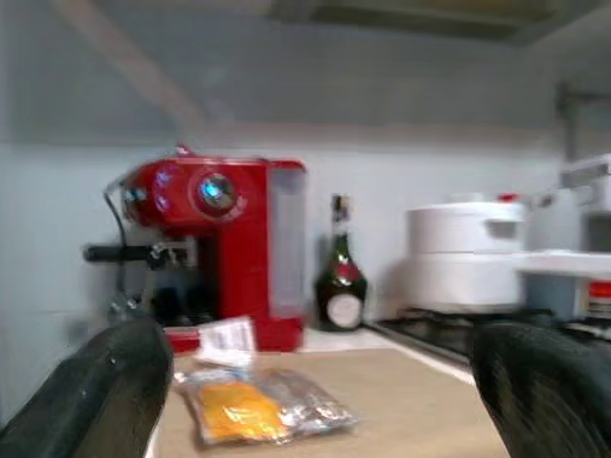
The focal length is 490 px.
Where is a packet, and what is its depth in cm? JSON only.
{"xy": [256, 407], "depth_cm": 41.0}
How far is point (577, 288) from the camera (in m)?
0.846
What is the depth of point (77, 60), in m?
0.836
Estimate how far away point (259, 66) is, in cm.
87.6
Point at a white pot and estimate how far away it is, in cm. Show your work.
Location: (465, 257)
Endpoints: (461, 314), (465, 202)
Size in the image = sqrt((465 - 461)^2 + (314 - 202)^2) = 112 px
True size: about 17.7 cm
Depth = focal length * true size / size in the image = 490 * 17.7 / 112 = 77.4 cm
